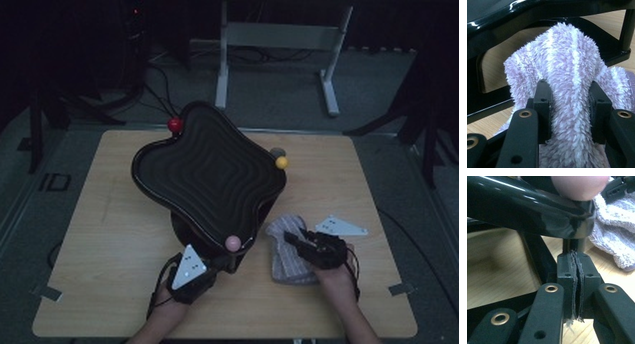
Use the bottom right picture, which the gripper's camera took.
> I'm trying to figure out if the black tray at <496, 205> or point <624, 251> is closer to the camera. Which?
The black tray at <496, 205>.
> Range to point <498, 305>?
About 165 millimeters.
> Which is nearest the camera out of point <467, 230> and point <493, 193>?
Point <493, 193>.
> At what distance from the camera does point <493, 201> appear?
About 73 millimeters.
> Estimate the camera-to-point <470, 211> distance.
About 75 millimeters.
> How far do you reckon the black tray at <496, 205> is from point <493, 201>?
About 2 millimeters.
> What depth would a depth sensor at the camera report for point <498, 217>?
About 77 millimeters.
